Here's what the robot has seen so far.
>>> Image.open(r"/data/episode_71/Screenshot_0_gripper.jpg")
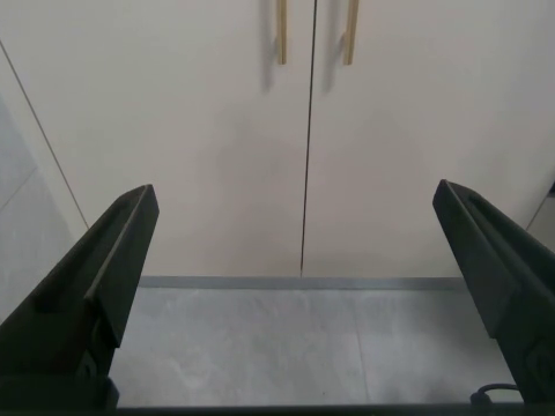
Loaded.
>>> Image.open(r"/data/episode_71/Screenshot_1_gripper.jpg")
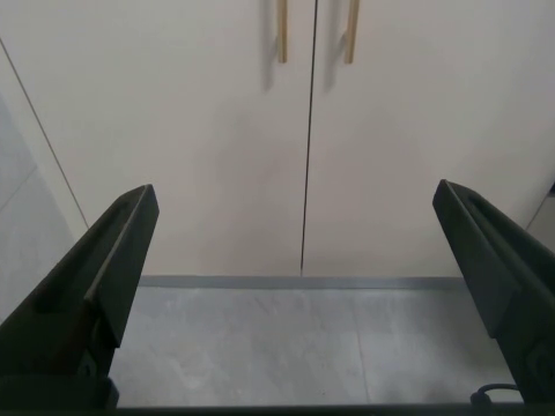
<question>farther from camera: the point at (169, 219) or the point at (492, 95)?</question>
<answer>point at (169, 219)</answer>
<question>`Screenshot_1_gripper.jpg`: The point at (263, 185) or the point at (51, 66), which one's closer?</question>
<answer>point at (51, 66)</answer>
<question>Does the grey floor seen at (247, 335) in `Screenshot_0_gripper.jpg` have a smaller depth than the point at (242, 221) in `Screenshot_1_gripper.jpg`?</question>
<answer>nope</answer>
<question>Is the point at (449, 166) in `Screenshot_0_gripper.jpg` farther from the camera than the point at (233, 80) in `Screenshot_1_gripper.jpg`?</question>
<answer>yep</answer>
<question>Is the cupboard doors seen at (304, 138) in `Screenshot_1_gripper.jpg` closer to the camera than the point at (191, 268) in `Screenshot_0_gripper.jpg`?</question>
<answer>yep</answer>
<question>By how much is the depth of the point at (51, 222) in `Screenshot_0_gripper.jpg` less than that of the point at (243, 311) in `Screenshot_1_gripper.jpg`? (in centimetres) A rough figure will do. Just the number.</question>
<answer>20</answer>
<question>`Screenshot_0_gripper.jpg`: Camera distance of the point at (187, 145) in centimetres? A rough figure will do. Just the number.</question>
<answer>60</answer>
